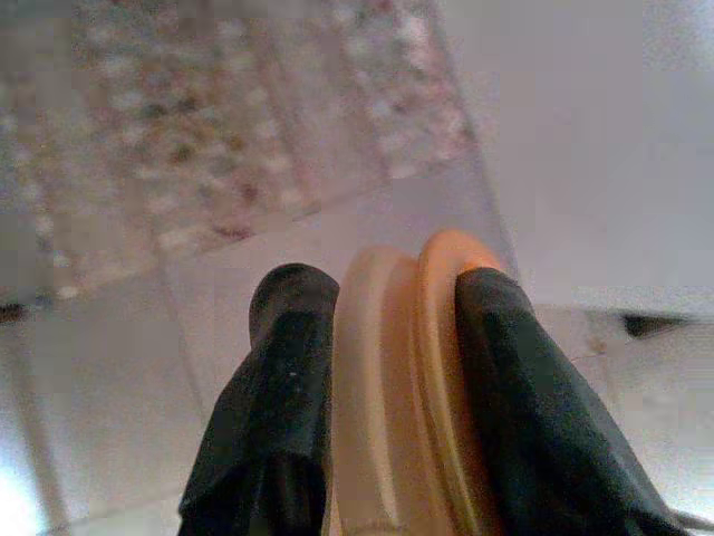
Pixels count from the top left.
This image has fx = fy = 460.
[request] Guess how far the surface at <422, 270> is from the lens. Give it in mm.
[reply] 85 mm
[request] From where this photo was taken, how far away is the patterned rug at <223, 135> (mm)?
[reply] 647 mm
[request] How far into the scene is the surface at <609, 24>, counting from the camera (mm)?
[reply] 334 mm
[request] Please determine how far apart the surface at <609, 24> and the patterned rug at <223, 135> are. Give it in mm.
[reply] 494 mm
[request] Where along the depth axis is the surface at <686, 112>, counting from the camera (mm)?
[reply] 293 mm
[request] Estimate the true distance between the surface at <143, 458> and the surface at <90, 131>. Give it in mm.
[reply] 469 mm
